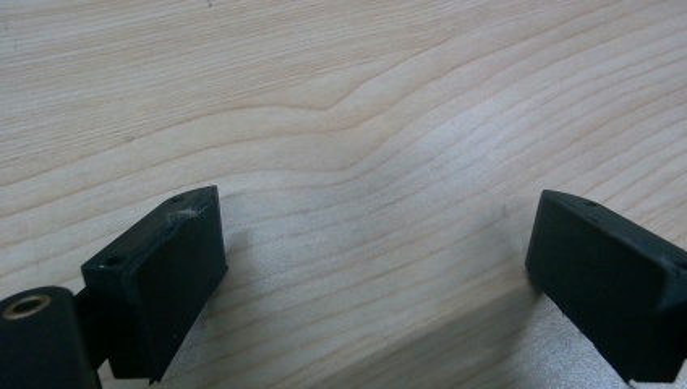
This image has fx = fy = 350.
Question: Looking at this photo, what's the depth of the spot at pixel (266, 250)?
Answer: 10.3 centimetres

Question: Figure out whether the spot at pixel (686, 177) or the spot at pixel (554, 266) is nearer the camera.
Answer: The spot at pixel (554, 266)

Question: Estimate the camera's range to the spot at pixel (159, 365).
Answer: 6.2 centimetres

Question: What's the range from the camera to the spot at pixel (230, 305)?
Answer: 9.7 centimetres

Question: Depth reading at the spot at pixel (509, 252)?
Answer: 10.3 centimetres

